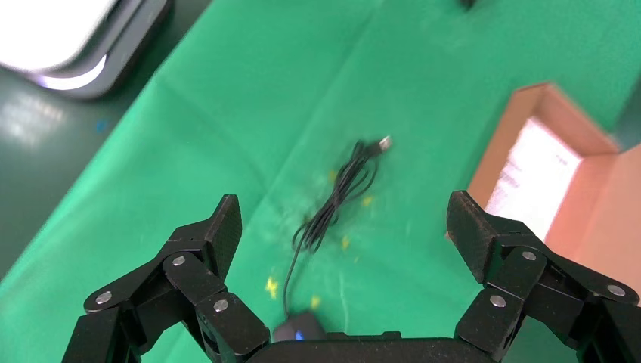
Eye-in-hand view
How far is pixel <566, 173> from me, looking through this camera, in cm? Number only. 51.7
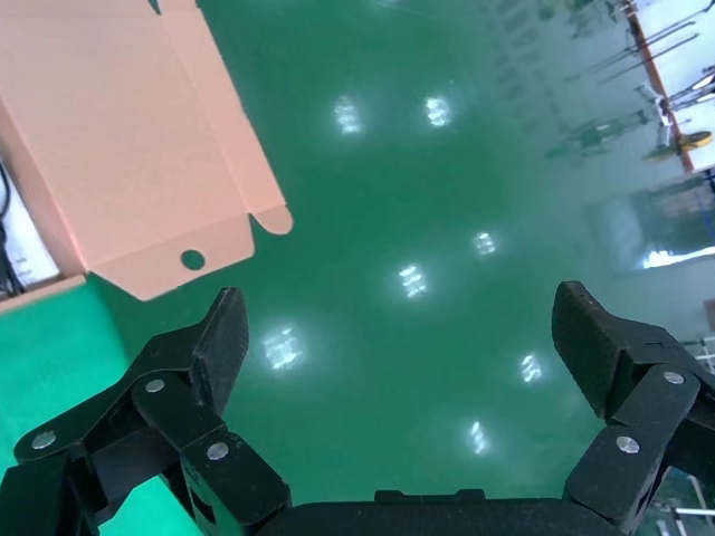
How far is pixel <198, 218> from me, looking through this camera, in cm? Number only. 49.6
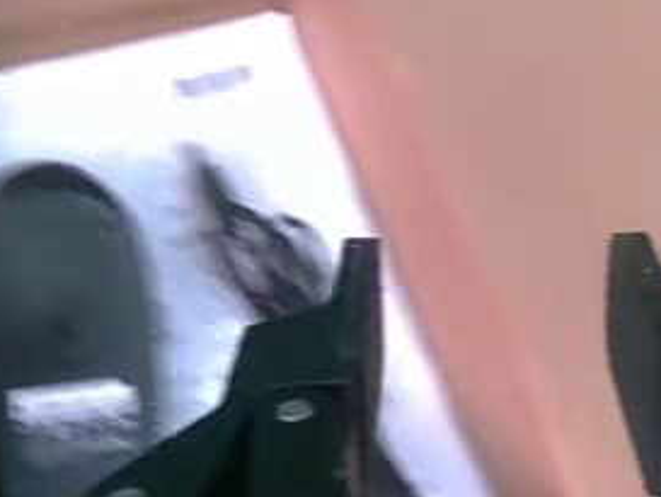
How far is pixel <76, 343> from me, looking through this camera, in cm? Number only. 33.8
